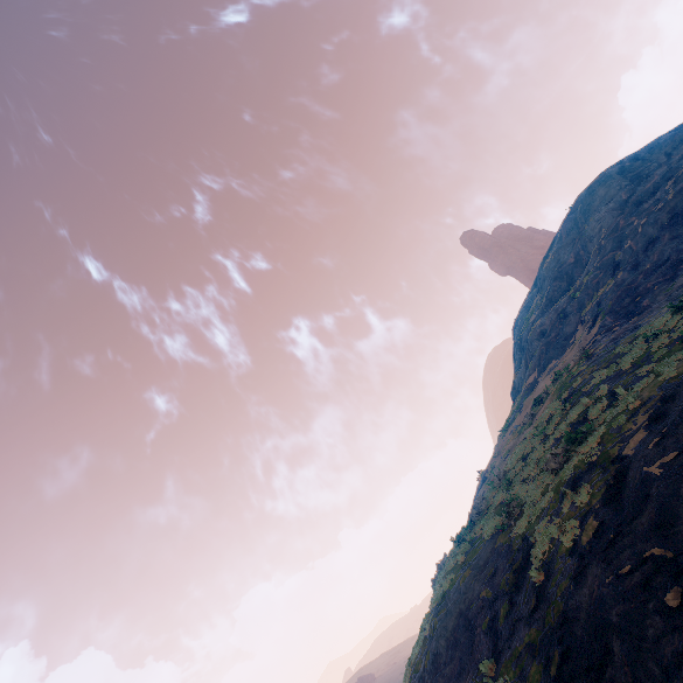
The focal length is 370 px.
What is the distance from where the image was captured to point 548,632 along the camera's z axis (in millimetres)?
9443

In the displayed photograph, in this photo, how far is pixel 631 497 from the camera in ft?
30.9

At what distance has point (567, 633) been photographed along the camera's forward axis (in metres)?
8.73

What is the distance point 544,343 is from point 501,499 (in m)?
22.7

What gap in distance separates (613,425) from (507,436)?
18.9 meters

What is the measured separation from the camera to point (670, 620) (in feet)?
23.2

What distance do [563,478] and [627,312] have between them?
17138 millimetres

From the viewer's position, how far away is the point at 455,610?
47.0 feet

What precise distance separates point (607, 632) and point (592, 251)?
3622 cm

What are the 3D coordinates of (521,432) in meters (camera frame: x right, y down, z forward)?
(12.92, 6.45, 26.23)

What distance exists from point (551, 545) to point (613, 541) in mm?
2443

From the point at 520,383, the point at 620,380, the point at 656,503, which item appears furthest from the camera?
the point at 520,383

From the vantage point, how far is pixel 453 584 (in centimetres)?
1552

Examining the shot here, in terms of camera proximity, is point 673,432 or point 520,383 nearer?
point 673,432

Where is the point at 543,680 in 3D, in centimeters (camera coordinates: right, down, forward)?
(485, 805, 889)

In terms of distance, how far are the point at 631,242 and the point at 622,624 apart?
30.4m

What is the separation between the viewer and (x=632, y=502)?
9.29 meters

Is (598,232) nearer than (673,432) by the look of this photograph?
No

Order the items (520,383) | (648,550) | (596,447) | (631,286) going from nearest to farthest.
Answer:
(648,550), (596,447), (631,286), (520,383)

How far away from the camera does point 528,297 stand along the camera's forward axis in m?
59.5

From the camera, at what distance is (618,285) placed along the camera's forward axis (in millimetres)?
26989

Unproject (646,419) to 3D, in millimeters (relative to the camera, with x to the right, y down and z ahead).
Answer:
(9351, 2376, 11104)

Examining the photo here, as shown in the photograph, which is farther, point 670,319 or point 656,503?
point 670,319
